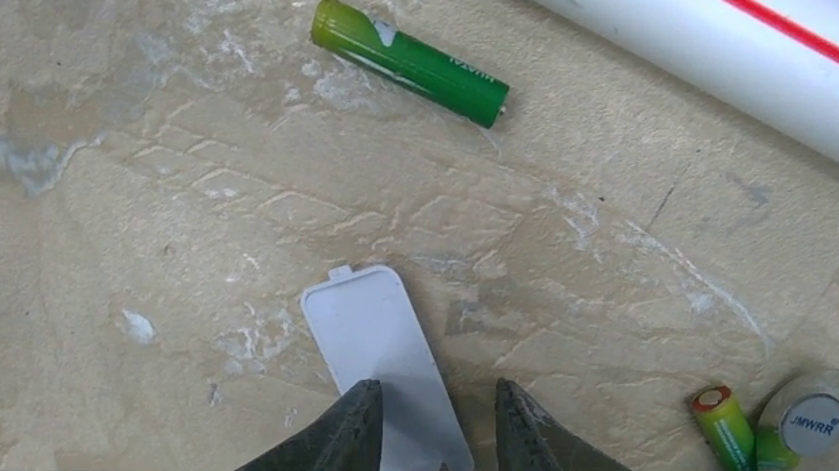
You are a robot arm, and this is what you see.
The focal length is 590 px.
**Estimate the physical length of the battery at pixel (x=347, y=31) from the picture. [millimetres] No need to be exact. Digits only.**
43

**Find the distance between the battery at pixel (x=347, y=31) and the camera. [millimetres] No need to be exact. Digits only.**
120

